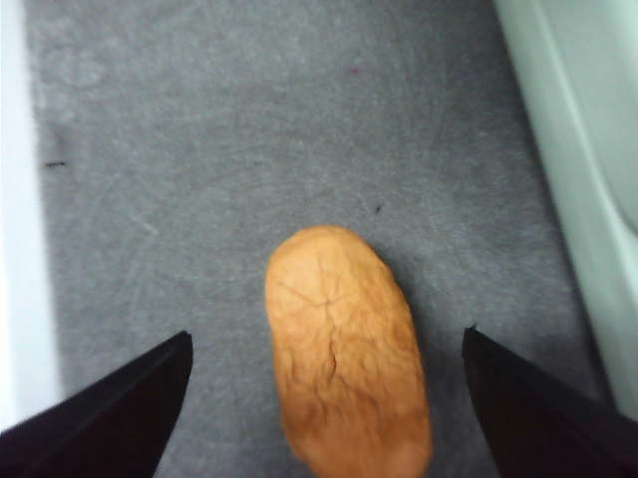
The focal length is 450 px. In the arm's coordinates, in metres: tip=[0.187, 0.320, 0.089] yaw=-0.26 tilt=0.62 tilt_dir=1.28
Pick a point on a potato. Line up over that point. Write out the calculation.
Potato: at (349, 370)
Going straight down, the gripper lands at: (328, 345)
Error right in the image ≈ 0.007 m
Error up in the image ≈ -0.007 m
Image right, in the arm's axes = (cos(yaw), sin(yaw)) = (cos(-0.26), sin(-0.26)) = (0.966, -0.257)
Image up, in the arm's axes = (-sin(yaw), cos(yaw)) = (0.257, 0.966)
Move = error right * image right + error up * image up = 0.007 * (0.966, -0.257) + (-0.007) * (0.257, 0.966) = (0.005, -0.009) m
New position = tip + move = (0.187, 0.320) + (0.005, -0.009) = (0.192, 0.311) m
Distance to move = sqrt(0.005^2 + (-0.009)^2) = 0.010 m
Lined up before the move (within 0.02 m)? 0.010 < 0.02, so yes
